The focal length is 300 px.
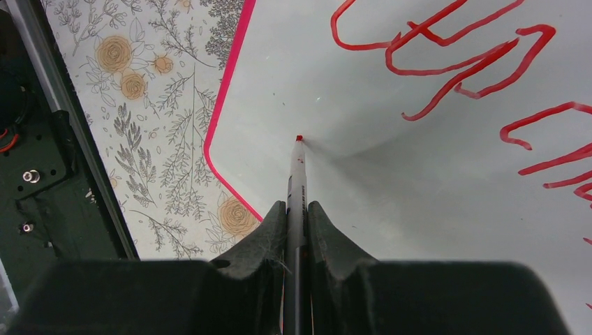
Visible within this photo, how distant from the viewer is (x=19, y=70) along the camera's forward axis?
316 millimetres

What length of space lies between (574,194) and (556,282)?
0.051 metres

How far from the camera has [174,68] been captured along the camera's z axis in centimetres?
30.9

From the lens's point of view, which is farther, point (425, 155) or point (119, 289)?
point (425, 155)

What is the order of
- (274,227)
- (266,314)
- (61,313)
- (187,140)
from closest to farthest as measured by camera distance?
(61,313) → (266,314) → (274,227) → (187,140)

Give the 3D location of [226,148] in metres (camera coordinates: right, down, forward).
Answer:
(-0.057, -0.018, 0.239)

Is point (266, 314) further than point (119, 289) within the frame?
Yes

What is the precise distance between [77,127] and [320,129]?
28.9 cm

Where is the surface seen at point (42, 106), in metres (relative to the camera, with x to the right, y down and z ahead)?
(-0.270, -0.068, 0.315)

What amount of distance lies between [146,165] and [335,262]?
287 millimetres

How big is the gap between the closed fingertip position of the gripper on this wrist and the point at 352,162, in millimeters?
45

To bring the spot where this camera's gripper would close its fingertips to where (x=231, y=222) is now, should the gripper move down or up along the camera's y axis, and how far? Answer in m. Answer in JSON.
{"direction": "down", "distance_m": 0.033}

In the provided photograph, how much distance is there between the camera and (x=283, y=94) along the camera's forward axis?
176mm

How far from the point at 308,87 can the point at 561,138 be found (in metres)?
0.110

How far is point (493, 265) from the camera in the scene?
0.034 metres

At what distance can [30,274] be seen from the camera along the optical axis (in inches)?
12.29

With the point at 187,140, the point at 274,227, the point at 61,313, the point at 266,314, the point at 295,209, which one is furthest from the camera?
the point at 187,140

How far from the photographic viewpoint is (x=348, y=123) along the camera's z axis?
16.0 cm

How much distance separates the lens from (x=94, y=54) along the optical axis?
0.317 m

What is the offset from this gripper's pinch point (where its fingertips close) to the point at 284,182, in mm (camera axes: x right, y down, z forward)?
(-10, -10, 73)

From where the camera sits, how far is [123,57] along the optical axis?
0.314 metres

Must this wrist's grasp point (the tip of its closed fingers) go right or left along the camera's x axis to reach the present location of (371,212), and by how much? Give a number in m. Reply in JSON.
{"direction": "right", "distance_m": 0.045}

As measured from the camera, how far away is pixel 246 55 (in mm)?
176

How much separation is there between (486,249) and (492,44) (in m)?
0.099

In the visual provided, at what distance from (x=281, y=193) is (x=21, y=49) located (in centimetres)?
33.5

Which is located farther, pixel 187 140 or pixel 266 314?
pixel 187 140

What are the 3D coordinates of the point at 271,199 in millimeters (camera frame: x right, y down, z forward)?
(-22, 23, 243)
